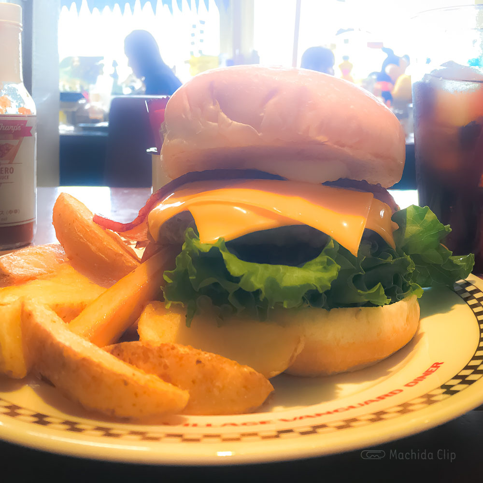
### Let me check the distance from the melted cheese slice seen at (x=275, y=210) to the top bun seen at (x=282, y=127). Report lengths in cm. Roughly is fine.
4 cm

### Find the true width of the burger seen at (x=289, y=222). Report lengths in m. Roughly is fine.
0.12 m

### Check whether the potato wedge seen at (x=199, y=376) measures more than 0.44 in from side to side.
yes

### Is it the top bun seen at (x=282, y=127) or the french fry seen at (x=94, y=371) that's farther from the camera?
the top bun

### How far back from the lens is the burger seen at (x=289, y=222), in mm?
292 mm

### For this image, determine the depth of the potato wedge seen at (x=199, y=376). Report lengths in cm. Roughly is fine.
25 cm

